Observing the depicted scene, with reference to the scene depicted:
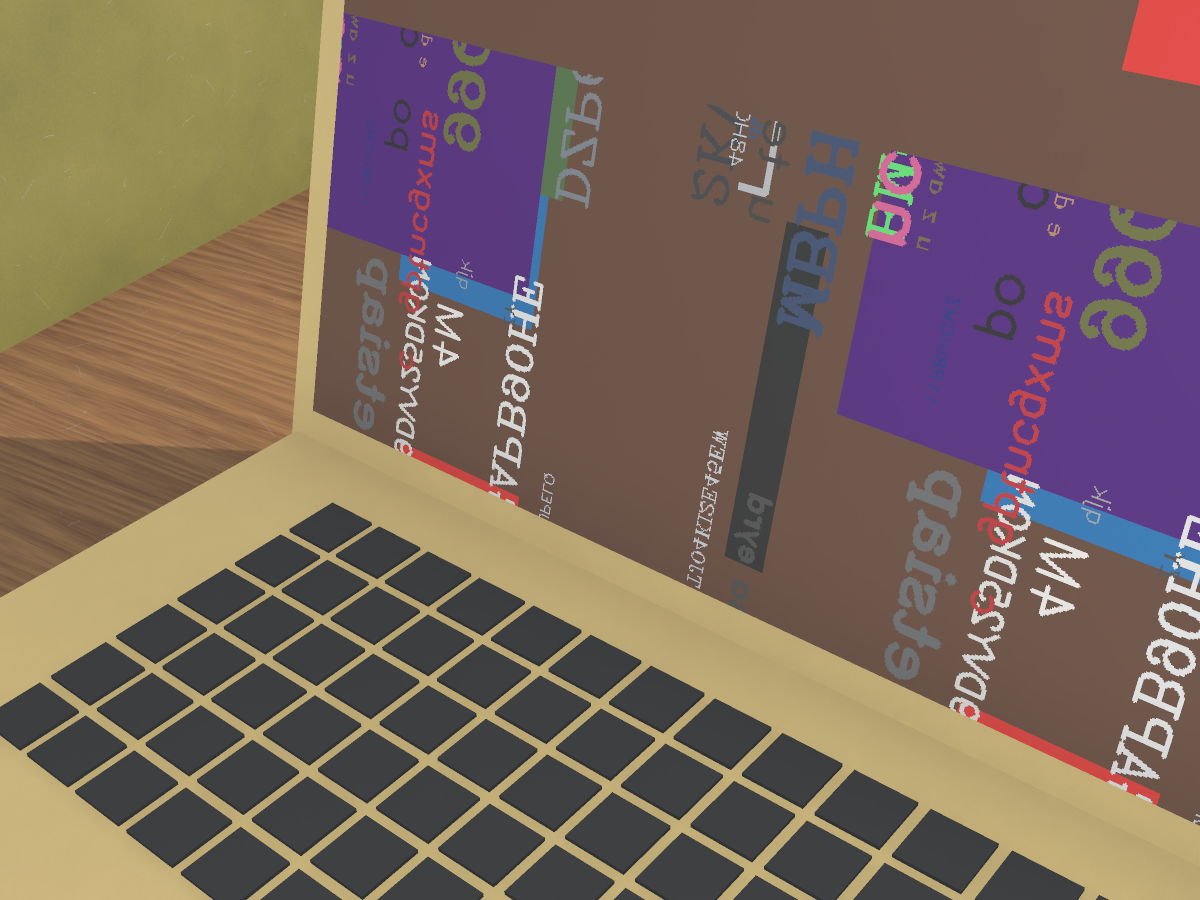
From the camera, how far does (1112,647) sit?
0.316 metres

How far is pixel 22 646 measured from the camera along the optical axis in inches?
15.18

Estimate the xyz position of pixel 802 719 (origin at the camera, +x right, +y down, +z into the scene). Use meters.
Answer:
(0.047, 0.062, 0.354)

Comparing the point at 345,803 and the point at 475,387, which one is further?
the point at 475,387

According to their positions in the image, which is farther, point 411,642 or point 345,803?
point 411,642

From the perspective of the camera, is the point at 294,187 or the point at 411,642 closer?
the point at 411,642

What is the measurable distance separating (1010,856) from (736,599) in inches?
3.57

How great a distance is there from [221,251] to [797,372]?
0.325 m

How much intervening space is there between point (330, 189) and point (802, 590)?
0.180 meters

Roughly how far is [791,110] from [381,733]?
0.169 m

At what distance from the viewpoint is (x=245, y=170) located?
0.619 metres

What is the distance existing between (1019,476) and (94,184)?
0.372 m

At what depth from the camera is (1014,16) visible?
0.303 m

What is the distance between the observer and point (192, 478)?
0.469m

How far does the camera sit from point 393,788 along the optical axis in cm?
34.0

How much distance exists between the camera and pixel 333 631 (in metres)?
0.385

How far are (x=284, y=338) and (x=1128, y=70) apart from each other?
330 mm

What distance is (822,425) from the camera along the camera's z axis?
0.349 m

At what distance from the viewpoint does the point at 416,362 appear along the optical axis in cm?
42.8

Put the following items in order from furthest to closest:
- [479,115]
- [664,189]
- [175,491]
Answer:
[175,491] > [479,115] > [664,189]

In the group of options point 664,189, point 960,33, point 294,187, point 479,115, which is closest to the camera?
point 960,33

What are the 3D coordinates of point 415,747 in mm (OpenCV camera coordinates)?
(-42, 68, 351)

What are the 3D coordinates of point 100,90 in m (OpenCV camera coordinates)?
(-0.178, -0.128, 0.546)
